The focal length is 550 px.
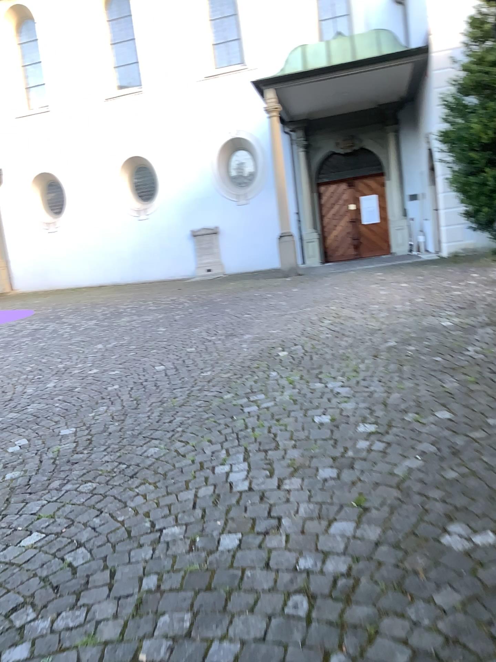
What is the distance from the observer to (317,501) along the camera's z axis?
2.36 m

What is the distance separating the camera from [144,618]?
1814 mm

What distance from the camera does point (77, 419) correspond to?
13.6 ft

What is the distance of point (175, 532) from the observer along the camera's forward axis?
2293 millimetres

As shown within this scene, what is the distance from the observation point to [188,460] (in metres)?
3.02

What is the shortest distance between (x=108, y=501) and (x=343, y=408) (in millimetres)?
1517

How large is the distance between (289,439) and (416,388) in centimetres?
105

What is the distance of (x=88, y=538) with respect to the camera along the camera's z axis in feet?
7.81

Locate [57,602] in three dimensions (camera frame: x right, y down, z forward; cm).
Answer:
(-68, 100, 197)

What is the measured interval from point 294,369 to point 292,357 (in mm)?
460

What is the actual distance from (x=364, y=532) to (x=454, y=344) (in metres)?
2.75

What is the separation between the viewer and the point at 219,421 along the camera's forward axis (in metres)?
3.56

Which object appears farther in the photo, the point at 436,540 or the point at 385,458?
the point at 385,458

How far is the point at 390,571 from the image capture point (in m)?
1.86

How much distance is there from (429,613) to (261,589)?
0.54m

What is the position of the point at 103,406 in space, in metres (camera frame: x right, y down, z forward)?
(-1.15, 0.66, 4.40)

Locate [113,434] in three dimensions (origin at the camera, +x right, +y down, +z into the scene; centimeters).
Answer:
(-89, 74, 367)

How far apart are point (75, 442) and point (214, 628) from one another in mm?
2192

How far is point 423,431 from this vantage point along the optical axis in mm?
2914
